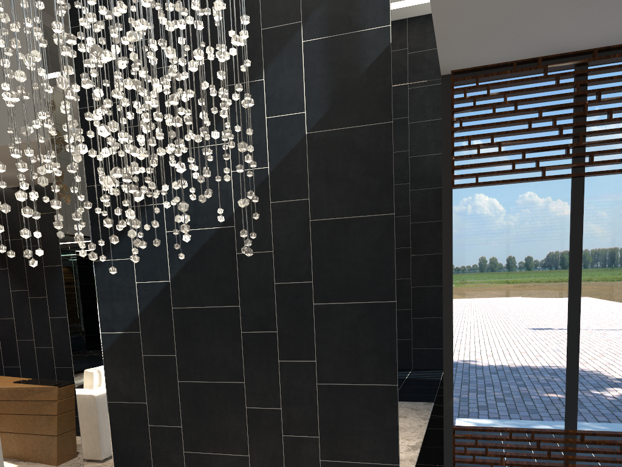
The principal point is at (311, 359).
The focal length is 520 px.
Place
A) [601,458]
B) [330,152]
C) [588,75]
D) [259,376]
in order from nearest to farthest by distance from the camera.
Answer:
[588,75] < [601,458] < [330,152] < [259,376]

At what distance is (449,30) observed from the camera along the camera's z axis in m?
2.54

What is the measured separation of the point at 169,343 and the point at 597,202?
2.99 m

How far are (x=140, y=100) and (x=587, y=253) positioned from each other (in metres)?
3.17

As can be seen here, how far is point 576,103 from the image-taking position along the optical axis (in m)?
2.88

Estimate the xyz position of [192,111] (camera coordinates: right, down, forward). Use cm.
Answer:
(-82, -172, 364)

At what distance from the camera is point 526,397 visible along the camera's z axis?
3.28 m

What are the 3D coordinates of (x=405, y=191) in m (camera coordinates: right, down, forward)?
(0.60, -1.06, 3.31)

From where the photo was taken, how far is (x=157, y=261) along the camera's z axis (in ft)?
12.8

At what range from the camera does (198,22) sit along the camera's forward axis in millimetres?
2501

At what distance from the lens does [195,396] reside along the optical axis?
3976 millimetres

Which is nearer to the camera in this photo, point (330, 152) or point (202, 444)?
point (330, 152)

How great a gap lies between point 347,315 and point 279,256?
63 cm

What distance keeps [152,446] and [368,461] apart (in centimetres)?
173

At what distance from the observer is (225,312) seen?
380 cm

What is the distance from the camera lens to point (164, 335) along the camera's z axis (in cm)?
397

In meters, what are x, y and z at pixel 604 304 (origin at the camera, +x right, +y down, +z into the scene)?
(1.72, -0.32, 3.08)

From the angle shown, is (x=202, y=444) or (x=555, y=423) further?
(x=202, y=444)

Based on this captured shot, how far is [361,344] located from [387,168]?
1.14 m

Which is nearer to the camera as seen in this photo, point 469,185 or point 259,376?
point 469,185

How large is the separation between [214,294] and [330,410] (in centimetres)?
119

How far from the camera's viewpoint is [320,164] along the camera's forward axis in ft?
11.3

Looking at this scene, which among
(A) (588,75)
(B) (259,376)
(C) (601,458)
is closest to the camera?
(A) (588,75)
